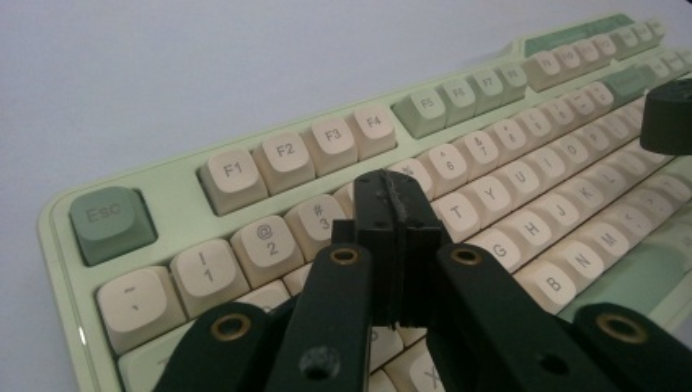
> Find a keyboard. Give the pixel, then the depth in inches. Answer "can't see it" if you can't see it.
286,151, 4.8in
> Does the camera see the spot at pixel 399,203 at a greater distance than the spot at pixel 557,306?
No
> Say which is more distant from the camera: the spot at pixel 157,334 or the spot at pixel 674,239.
The spot at pixel 674,239
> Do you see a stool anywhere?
No
